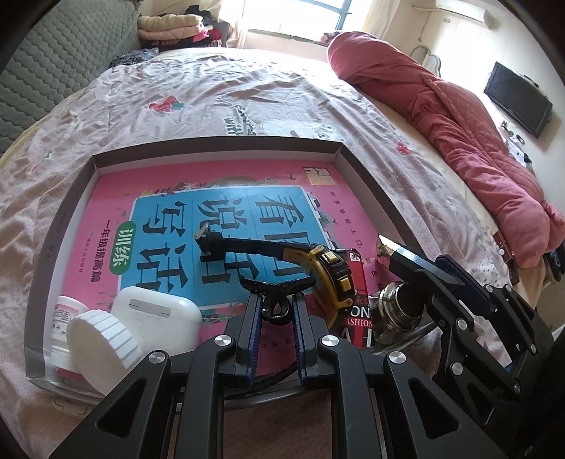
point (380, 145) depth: 14.5in
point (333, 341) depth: 3.1in
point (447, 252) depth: 8.8in
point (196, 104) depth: 12.8in
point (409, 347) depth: 5.5in
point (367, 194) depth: 8.4in
